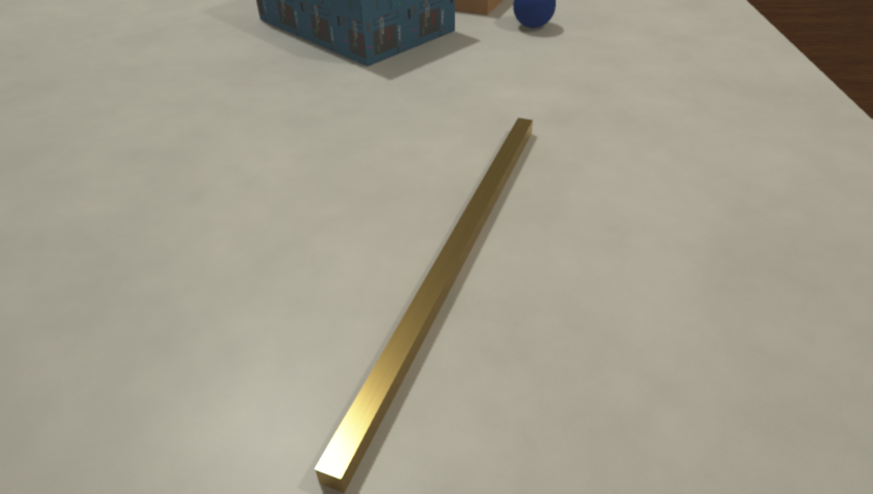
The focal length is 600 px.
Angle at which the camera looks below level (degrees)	40
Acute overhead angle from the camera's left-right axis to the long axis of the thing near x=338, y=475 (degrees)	69
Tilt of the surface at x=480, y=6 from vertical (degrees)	0
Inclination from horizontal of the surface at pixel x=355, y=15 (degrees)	90
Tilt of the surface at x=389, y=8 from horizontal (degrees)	90
